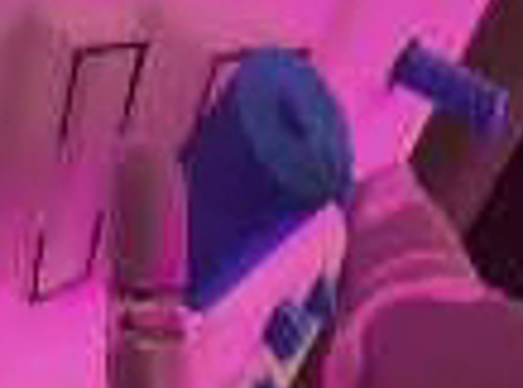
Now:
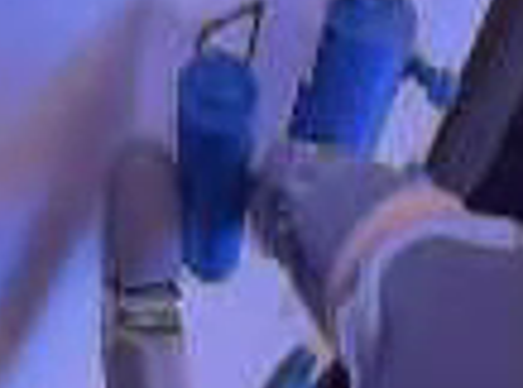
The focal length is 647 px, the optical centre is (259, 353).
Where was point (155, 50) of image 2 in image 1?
[39, 66]
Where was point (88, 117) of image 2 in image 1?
out of view
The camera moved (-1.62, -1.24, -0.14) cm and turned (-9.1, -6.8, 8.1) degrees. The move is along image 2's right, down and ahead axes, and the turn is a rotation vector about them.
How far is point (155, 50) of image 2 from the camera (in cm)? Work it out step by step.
Same point in image 1: (39, 66)
Lens distortion: too large to triangulate
Depth ≈ 11.7 cm
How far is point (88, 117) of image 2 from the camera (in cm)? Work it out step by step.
Same point in image 1: out of view, so can't triangulate
Depth ≈ 11.7 cm
